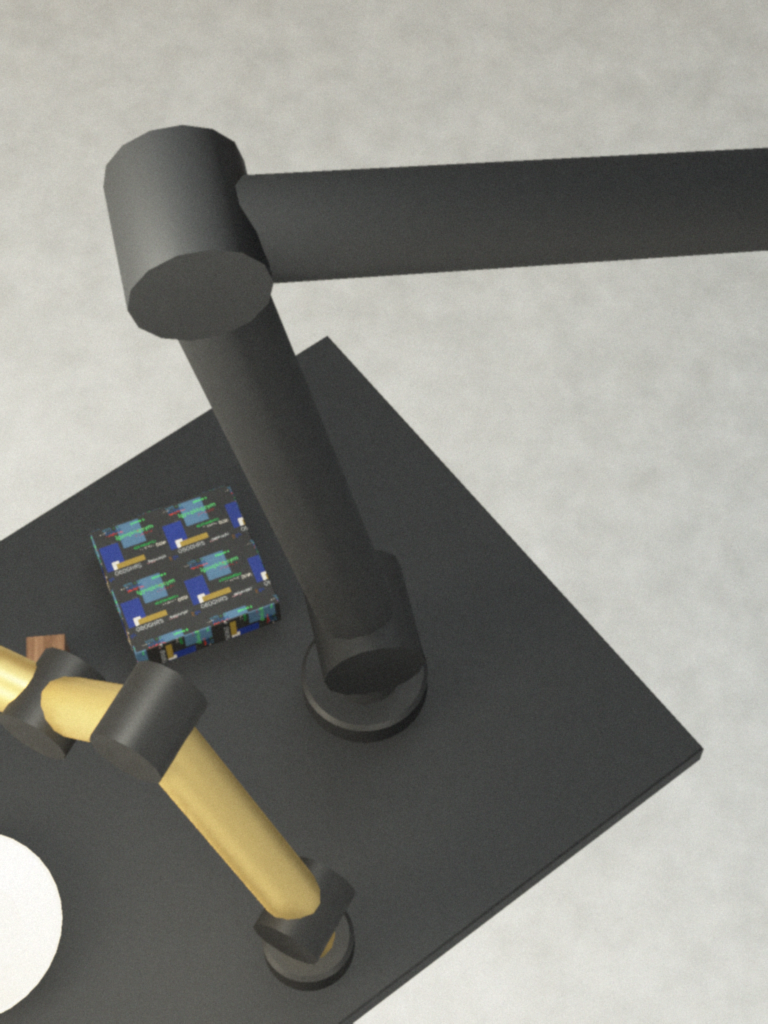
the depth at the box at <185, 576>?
6.0 feet
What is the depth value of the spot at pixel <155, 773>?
4.6 feet
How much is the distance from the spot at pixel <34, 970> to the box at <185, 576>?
1.3 feet
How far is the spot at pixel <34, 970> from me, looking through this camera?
5.5 feet
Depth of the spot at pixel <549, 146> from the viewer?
10.5 feet
